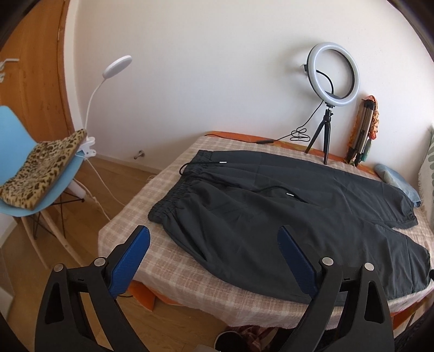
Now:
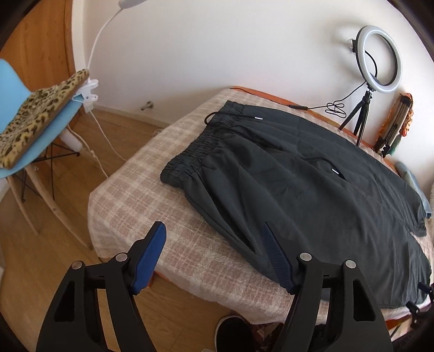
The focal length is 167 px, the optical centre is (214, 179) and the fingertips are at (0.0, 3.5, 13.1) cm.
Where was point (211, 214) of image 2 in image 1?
[180, 240]
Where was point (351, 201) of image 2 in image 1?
[301, 217]
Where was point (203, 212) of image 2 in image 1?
[175, 239]
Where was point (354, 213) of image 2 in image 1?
[305, 226]
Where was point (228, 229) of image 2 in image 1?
[191, 249]
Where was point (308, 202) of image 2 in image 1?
[258, 224]
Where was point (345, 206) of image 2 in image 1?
[295, 222]
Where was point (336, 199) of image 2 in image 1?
[285, 218]
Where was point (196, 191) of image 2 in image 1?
[170, 225]
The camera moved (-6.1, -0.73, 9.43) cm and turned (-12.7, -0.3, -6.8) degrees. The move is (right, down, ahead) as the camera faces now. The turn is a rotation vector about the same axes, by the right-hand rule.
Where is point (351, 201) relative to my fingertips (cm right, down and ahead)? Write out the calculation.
Same point in image 1: (301, 217)
Lens distortion: too large to triangulate
Estimated depth ~ 20.1 cm
Right of the camera ~ 22.6 cm
Down from the camera ~ 3.6 cm
From the fingertips = (right, down, depth) - fingertips = (22.6, 3.6, 20.1) - (0.0, 3.5, 13.1) = (22.6, 0.1, 7.0) cm
Between the fingers? no
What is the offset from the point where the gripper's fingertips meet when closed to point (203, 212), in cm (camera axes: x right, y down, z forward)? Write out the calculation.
Same point in image 1: (175, 239)
Lens distortion: too large to triangulate
Estimated depth ~ 18.8 cm
Right of the camera = (x - centre x) * depth / focal length = (203 - 214) * 18.8 / 167 = -1.2 cm
Down from the camera = (y - centre y) * depth / focal length = (212 - 179) * 18.8 / 167 = 3.7 cm
From the fingertips = (right, down, depth) - fingertips = (-1.2, 3.7, 18.8) - (0.0, 3.5, 13.1) = (-1.2, 0.2, 5.7) cm
Between the fingers? no
